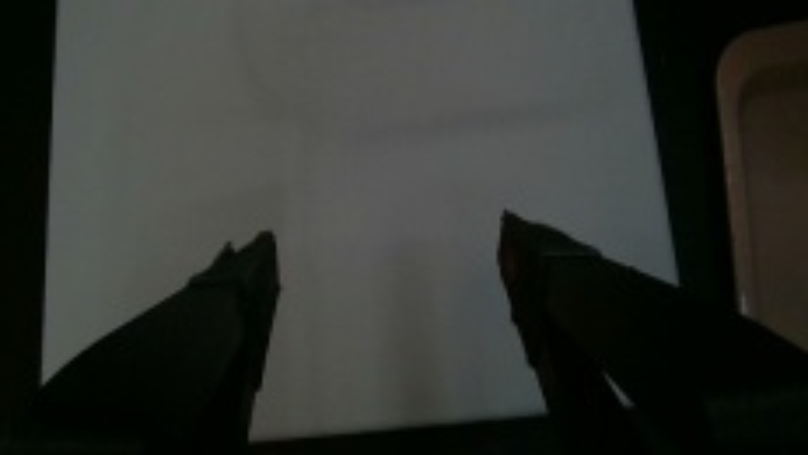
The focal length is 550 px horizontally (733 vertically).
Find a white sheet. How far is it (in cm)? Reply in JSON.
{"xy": [334, 54], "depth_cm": 24.3}
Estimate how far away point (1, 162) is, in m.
0.26
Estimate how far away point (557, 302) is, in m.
0.11
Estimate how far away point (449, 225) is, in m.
0.22
